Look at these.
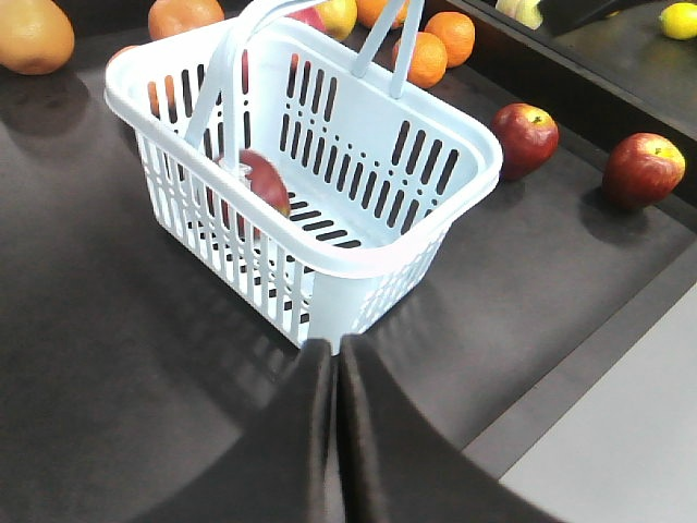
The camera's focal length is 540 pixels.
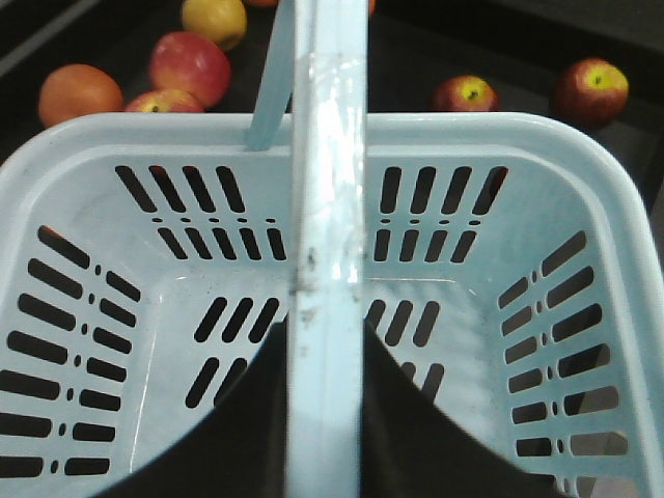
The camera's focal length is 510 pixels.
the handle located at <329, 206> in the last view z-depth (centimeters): 9.3
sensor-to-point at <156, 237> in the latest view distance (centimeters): 31.5
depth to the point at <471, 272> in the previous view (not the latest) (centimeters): 51.6
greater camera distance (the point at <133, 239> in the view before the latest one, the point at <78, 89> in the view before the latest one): point at <78, 89> in the view before the latest one
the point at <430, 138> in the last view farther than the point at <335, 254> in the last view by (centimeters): 13.9
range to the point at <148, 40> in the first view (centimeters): 72.9
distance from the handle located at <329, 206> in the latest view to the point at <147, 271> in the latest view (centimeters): 26.8
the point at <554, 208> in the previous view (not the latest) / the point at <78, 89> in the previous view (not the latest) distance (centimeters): 56.1
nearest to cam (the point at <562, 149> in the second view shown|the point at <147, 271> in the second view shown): point at <562, 149> in the second view shown
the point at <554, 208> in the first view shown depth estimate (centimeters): 60.3
